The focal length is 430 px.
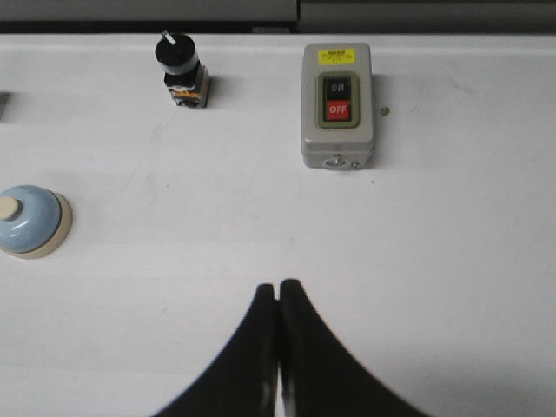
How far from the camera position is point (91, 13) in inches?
17.51

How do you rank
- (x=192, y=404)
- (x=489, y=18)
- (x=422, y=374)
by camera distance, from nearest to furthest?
(x=192, y=404) → (x=422, y=374) → (x=489, y=18)

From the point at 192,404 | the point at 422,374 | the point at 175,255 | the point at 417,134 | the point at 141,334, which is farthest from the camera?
the point at 417,134

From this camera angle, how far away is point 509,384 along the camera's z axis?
1.005 ft

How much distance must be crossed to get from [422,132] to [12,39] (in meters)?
0.43

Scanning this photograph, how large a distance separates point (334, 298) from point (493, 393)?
127mm

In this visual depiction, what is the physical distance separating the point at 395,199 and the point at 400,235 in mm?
32

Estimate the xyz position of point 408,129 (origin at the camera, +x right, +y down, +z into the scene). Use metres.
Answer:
(0.121, -0.063, 0.388)

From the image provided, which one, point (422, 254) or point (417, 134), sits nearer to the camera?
point (422, 254)

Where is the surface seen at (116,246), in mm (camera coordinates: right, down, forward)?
(-135, 41, 366)

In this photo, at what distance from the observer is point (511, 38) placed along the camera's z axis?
0.42 m

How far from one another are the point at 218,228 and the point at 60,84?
227mm

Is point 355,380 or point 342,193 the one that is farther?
point 342,193

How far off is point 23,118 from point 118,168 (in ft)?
0.38

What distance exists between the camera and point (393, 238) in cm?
35.2

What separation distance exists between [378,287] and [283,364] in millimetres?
261

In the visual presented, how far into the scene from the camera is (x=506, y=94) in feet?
1.29

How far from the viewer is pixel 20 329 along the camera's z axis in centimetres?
34.4

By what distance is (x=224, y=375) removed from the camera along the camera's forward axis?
7.1 cm

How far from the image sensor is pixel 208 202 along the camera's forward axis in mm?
375

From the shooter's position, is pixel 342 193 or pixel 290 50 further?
pixel 290 50

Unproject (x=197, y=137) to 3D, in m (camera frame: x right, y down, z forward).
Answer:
(-0.073, -0.057, 0.400)

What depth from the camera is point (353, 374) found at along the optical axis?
0.233 feet
